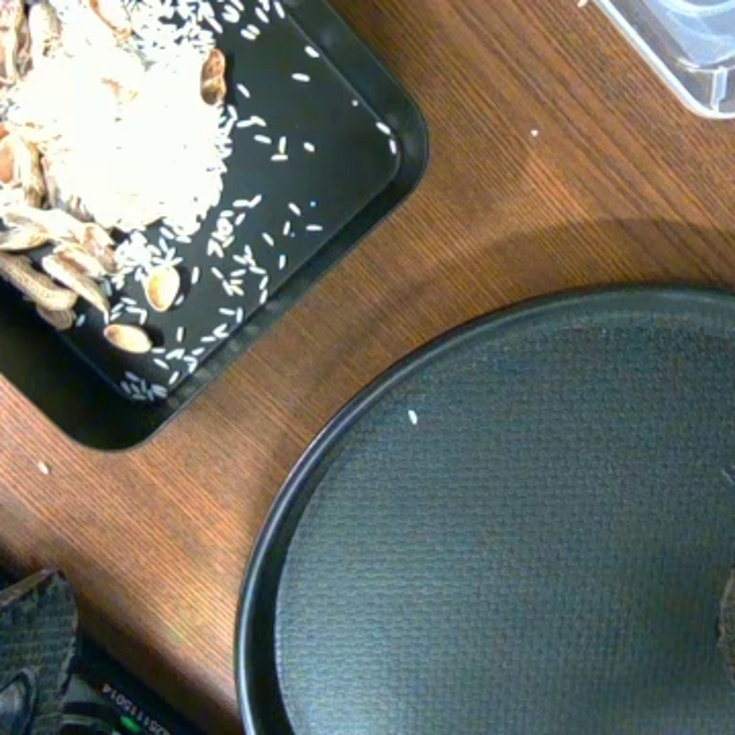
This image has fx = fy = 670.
**Estimate the sideways and vertical offset of the black rectangular tray at (344, 227) from the gripper's line of sight. I need it in m.**
Left 0.026 metres, up 0.000 metres.

**With 0.4 metres more along my pointing direction, would I still be short of the black rectangular tray at (344, 227)? Answer yes or no.**
No.

